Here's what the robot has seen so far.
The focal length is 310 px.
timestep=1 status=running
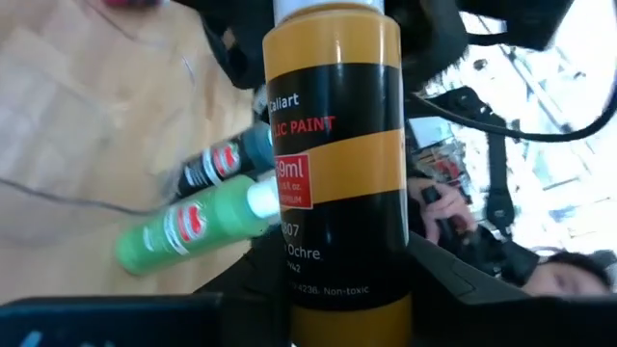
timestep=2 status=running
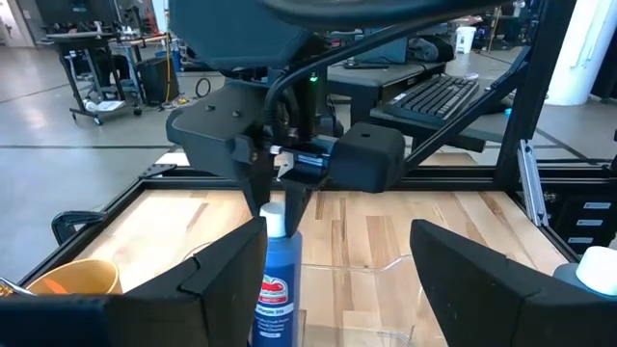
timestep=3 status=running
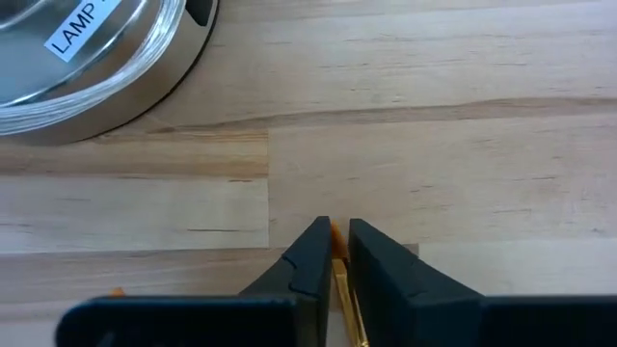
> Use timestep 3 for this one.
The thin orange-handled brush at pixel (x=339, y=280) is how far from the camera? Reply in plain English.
That's 4.0 inches.
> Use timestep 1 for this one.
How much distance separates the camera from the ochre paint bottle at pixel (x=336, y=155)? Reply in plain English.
2.7 inches or so.
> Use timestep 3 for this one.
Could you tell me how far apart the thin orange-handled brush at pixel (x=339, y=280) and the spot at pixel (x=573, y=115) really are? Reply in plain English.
It comes to 3.7 inches.
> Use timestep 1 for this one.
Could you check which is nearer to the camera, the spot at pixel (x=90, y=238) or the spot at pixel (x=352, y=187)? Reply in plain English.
The nearer one is the spot at pixel (x=352, y=187).
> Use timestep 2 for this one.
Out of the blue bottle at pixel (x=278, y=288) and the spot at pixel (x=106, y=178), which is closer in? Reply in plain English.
It's the blue bottle at pixel (x=278, y=288).
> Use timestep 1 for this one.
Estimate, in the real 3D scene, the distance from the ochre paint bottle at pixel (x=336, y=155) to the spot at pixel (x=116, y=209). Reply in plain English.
Close to 11.5 inches.
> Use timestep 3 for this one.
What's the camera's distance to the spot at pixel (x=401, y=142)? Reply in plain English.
It's about 4.1 inches away.
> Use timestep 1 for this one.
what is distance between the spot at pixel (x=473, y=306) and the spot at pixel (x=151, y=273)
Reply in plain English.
My estimate is 11.8 inches.
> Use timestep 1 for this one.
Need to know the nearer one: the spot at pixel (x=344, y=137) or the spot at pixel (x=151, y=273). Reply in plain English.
The spot at pixel (x=344, y=137) sits closer.
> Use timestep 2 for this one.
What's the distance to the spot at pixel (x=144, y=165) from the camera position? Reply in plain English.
About 107.0 inches from the camera.
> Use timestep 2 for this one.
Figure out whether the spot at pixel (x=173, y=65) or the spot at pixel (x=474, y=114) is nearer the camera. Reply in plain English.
The spot at pixel (x=474, y=114) is closest.
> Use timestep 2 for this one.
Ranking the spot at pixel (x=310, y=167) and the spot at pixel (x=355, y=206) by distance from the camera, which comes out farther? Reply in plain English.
My answer is the spot at pixel (x=355, y=206).
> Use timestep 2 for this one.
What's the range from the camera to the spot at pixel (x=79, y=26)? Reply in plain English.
About 128.3 inches.
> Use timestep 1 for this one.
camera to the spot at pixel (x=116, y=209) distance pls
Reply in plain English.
Roughly 11.4 inches from the viewpoint.
